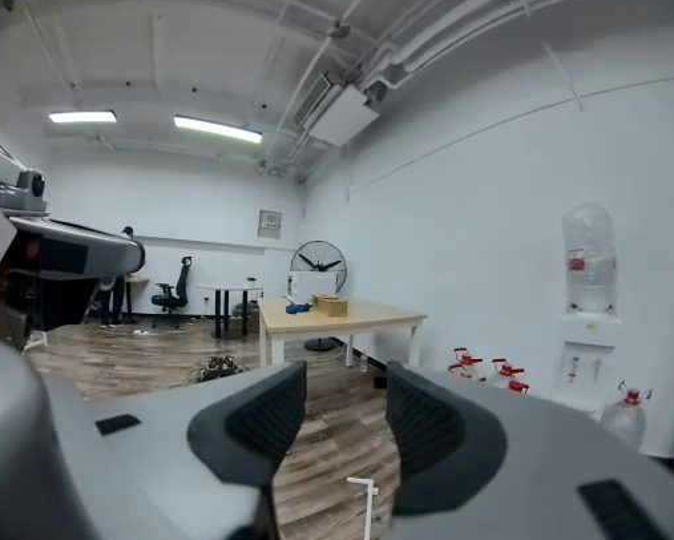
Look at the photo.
<question>Estimate the true distance between the surface at 218,341 and the surface at 360,156. Answer in meters.</question>
<answer>3.15 m</answer>
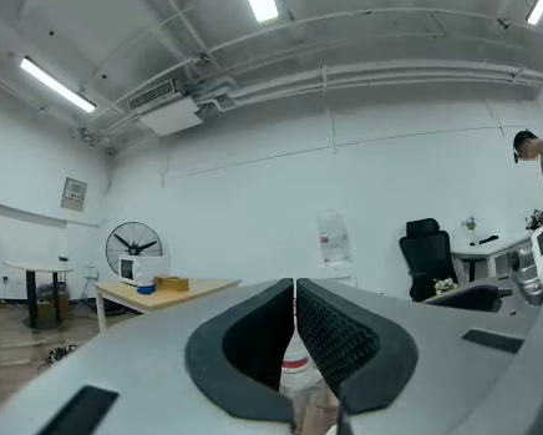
<question>Estimate the true distance between the surface at 157,137 and the surface at 172,109. Answer in meters.</question>
<answer>1.21 m</answer>
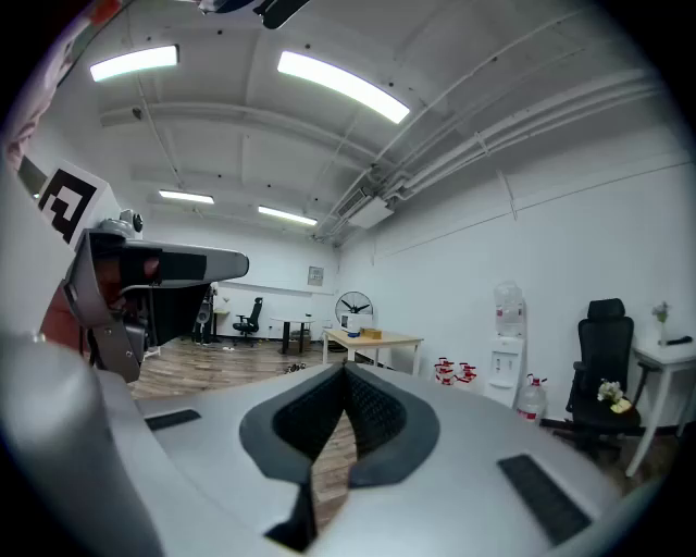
<question>Estimate the true distance between the surface at 353,227 and the surface at 284,320. Answer in meters.</question>
<answer>2.77 m</answer>
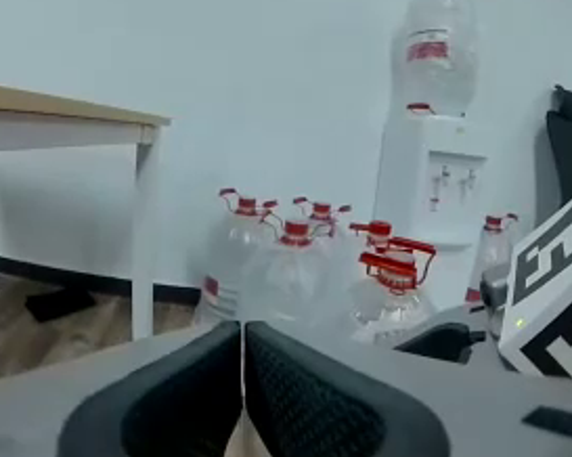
<question>Estimate the true distance between the surface at 89,248 and the surface at 367,154. Answer in meters.</question>
<answer>1.19 m</answer>
